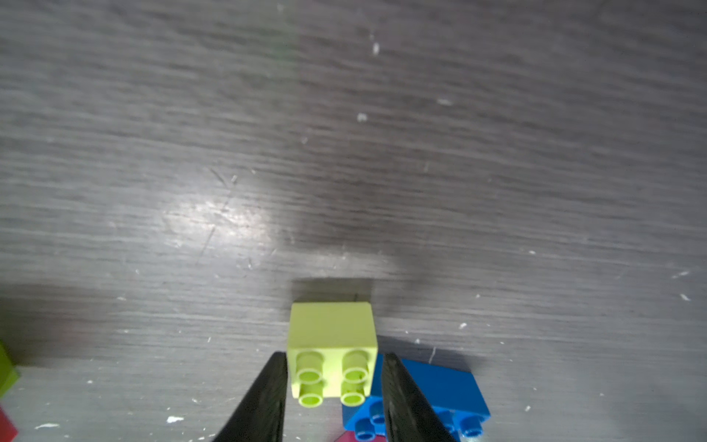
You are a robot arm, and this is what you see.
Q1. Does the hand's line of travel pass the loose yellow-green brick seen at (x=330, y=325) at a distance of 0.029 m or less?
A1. Yes

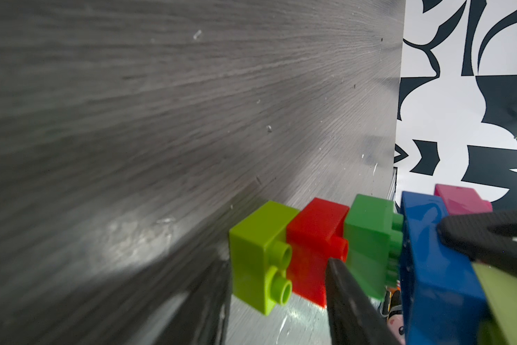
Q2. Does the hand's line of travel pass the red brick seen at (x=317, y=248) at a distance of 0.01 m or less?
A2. No

